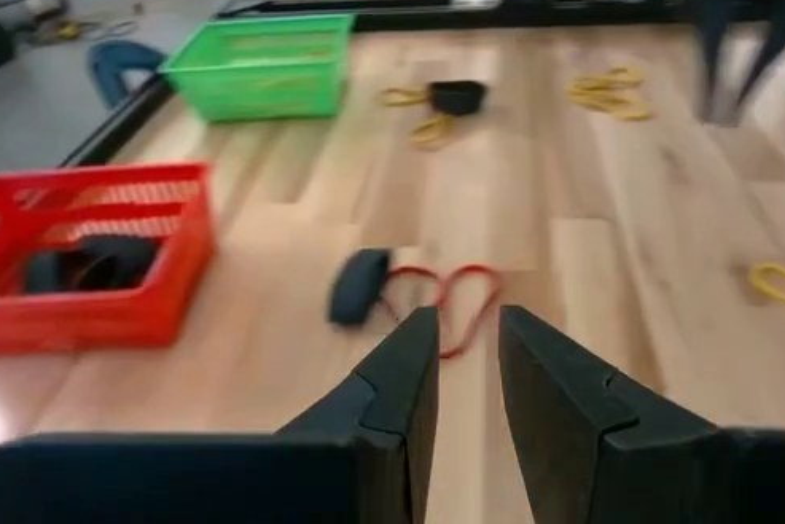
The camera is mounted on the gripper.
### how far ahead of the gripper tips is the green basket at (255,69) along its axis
The fingertips would draw even with the green basket at (255,69) after a forward move of 35.4 centimetres.

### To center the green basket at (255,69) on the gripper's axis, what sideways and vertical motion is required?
To center the green basket at (255,69) on the tool axis, the gripper moves 15.4 centimetres left and 4.4 centimetres up.

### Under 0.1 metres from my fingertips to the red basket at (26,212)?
No

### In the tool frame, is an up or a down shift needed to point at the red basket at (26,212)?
For pointing at the red basket at (26,212), the required vertical shift in the gripper's own frame is down.

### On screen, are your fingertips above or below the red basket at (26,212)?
In the photo, the fingertips are below the red basket at (26,212).

